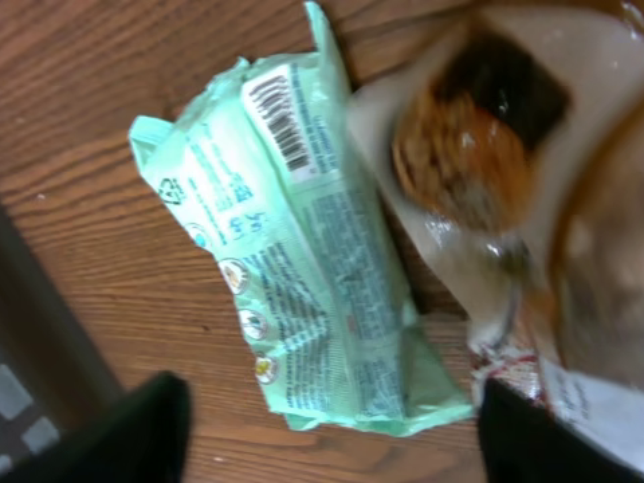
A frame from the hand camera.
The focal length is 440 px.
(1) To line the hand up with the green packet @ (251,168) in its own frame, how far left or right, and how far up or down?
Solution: left by 0.022 m, up by 0.037 m
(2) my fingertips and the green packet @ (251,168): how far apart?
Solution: ~0.066 m
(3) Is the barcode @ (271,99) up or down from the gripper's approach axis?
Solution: up
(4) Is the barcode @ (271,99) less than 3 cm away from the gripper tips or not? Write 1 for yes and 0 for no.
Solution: 0
